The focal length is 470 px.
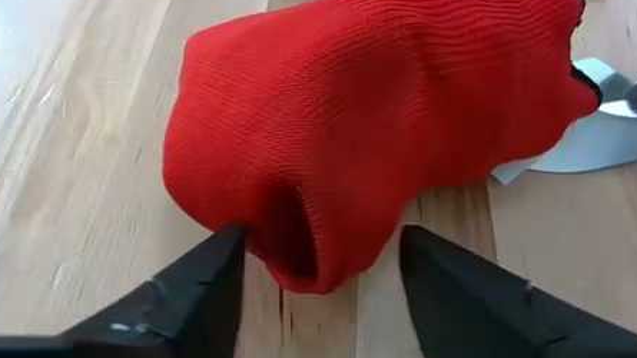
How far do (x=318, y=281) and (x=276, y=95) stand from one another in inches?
1.79

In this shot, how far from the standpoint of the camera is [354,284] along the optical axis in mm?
143

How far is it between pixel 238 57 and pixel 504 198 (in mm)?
106

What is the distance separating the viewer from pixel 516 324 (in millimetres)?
65

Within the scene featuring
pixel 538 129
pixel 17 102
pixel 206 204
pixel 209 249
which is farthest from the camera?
pixel 17 102

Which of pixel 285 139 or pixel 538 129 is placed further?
pixel 538 129

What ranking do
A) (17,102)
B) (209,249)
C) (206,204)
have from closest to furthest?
(209,249) → (206,204) → (17,102)

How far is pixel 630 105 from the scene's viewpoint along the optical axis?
0.185 metres

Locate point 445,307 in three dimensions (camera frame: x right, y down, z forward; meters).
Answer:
(0.022, 0.023, 0.085)

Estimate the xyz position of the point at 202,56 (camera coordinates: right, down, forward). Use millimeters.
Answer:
(-30, -31, 116)

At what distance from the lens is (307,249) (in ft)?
0.368

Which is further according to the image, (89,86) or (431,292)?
(89,86)

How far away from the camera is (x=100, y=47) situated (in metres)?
0.184

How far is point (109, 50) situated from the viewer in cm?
18.3

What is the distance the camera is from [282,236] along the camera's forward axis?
109 mm

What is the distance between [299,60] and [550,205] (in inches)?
4.42

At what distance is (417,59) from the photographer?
0.111 meters

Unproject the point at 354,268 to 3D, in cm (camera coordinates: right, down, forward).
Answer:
(0.9, 2.2, 11.6)

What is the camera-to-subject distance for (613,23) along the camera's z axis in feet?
0.731

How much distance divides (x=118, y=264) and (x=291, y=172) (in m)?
0.074

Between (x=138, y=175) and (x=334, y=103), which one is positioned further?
(x=138, y=175)

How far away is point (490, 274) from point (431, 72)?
0.173 feet

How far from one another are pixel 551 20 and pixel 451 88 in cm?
4.0
